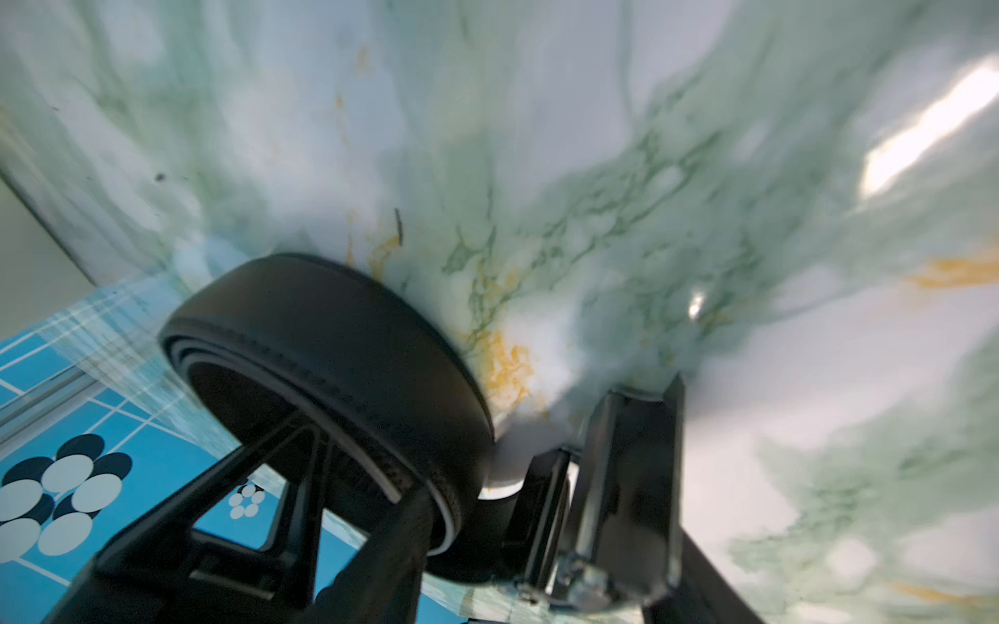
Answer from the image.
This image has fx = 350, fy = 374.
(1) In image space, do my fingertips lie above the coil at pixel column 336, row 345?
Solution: no
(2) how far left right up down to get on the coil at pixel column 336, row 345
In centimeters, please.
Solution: 4.7 cm to the left, then 3.9 cm up
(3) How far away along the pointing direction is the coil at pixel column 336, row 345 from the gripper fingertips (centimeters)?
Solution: 1.3 cm
